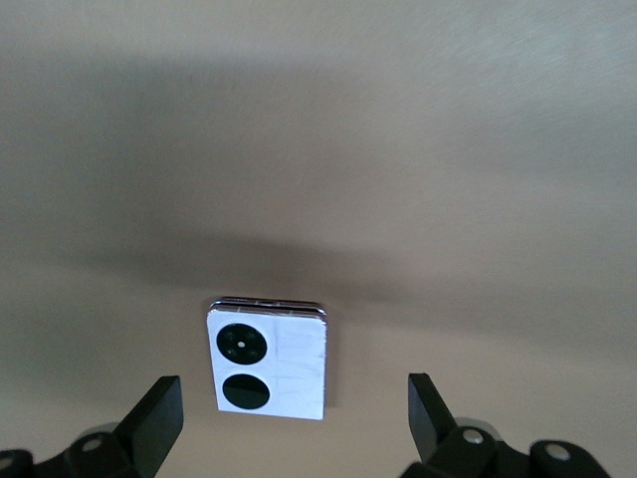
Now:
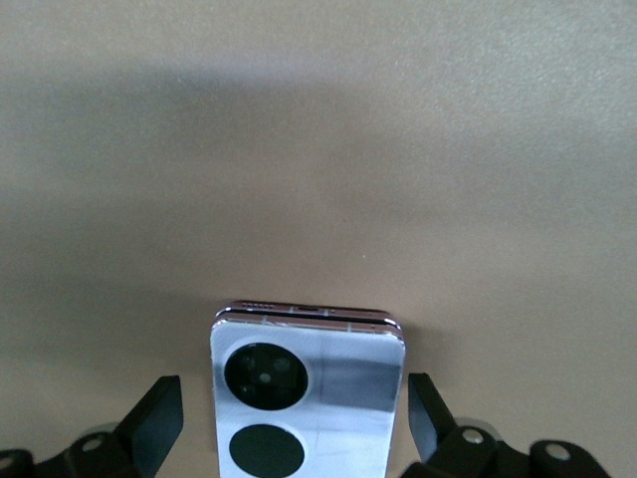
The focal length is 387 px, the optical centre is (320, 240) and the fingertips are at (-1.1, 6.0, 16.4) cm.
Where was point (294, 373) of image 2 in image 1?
[258, 342]
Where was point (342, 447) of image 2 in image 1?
[293, 388]
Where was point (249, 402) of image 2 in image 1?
[232, 360]
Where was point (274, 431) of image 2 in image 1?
[249, 378]
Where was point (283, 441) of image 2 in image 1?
[255, 384]
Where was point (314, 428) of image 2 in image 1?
[274, 376]
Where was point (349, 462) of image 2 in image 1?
[299, 398]
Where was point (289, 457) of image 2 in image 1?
[260, 395]
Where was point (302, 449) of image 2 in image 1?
[268, 390]
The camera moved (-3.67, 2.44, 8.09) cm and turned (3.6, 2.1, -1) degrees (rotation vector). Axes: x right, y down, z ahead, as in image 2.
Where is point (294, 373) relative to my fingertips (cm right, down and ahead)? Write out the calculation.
In image 1: (258, 342)
Lens distortion: small
Without the rotation = (258, 342) rotated by (-3.6, -2.1, 1) degrees = (240, 368)
Parallax in x = 240 - 294 = -54 px
Pixels from centre = 240 - 320 = -80 px
Depth = (focal length * move right - pixels from centre * move ahead) / parallax = (387 * (-3.67) - (-80) * 8.09) / (-54) = (-1420.29 - (-647.2)) / (-54) = -773.09 / (-54) = 14.3 cm
Right of the camera = (x - centre x) * depth / focal length = (294 - 320) * 14.3 / 387 = -1.0 cm
Down from the camera = (y - centre y) * depth / focal length = (373 - 240) * 14.3 / 387 = 4.9 cm
Offset = (right, down, depth) - fingertips = (-1.0, 4.9, 14.3) - (-1.1, 6.0, 16.4) = (0.1, -1.1, -2.1) cm
Between the fingers? maybe
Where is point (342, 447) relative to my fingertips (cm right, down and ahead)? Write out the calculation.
In image 1: (293, 388)
Lens distortion: small
Without the rotation = (293, 388) rotated by (-3.6, -2.1, 1) degrees = (275, 417)
Parallax in x = 275 - 342 = -67 px
Pixels from centre = 275 - 320 = -45 px
Depth = (focal length * move right - pixels from centre * move ahead) / parallax = (387 * (-3.67) - (-45) * 8.09) / (-67) = (-1420.29 - (-364.05)) / (-67) = -1056.24 / (-67) = 15.8 cm
Right of the camera = (x - centre x) * depth / focal length = (342 - 320) * 15.8 / 387 = 0.9 cm
Down from the camera = (y - centre y) * depth / focal length = (447 - 240) * 15.8 / 387 = 8.5 cm
Offset = (right, down, depth) - fingertips = (0.9, 8.5, 15.8) - (-1.1, 6.0, 16.4) = (2.0, 2.5, -0.6) cm
Between the fingers? no
